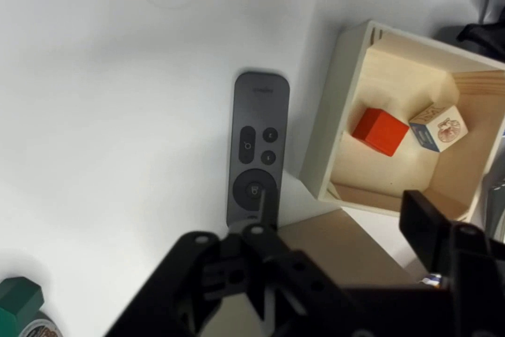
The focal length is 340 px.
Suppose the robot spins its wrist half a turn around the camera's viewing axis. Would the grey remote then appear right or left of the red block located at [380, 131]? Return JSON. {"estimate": "right"}
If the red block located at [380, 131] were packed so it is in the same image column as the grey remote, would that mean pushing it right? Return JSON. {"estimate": "no"}
